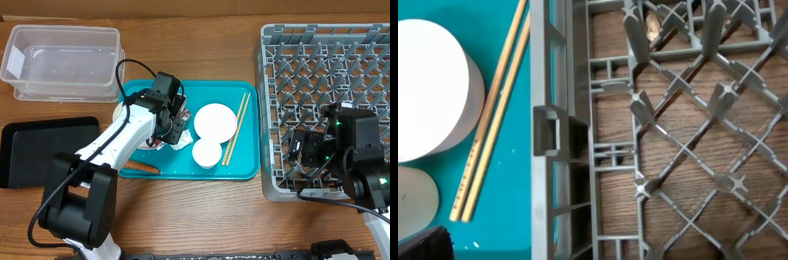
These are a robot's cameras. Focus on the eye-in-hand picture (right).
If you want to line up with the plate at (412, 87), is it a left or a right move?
Left
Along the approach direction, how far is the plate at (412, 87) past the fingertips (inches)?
8.8in
